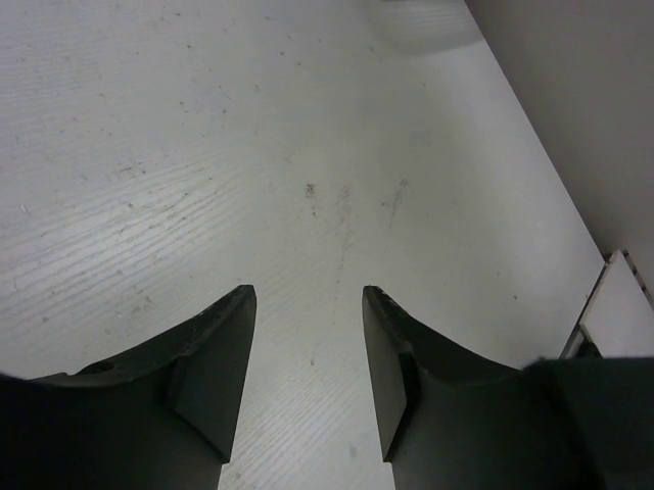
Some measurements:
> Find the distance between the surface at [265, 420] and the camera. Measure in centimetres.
22 cm
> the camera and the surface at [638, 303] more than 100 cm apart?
No
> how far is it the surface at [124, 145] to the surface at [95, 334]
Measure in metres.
0.10 m
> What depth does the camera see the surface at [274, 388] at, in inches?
9 in
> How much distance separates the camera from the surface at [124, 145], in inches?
8 in
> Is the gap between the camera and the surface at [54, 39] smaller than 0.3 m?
Yes
